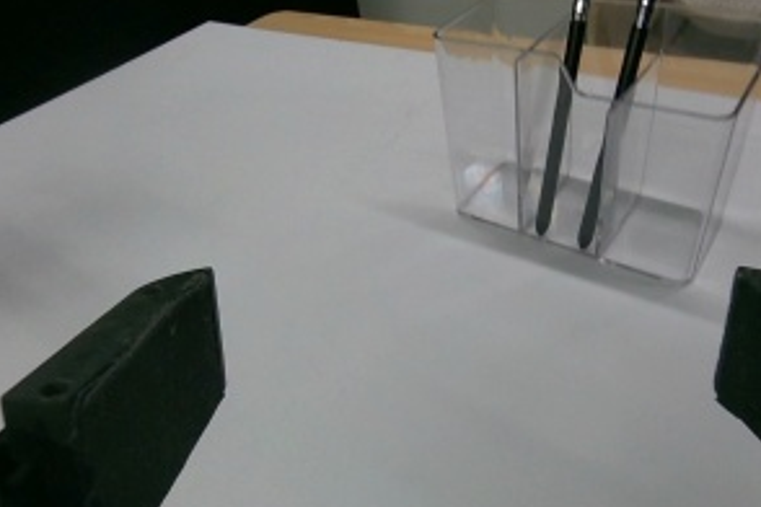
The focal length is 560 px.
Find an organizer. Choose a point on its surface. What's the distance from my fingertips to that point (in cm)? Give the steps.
Where the fingertips would meet: pixel (462, 288), depth ≈ 11.2 cm
Organizer: pixel (671, 128), depth ≈ 20.8 cm
Ahead = object depth − fingertip depth = 20.8 − 11.2 = 9.6 cm
Right of the fingertips ≈ 8.5 cm
Down from the fingertips ≈ -5.4 cm
Distance = √(ahead² + right² + down²) = √(9.6² + 8.5² + (-5.4)²) = 13.9 cm
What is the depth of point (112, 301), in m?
0.30
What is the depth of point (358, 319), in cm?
26.7
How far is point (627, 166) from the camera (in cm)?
23.0
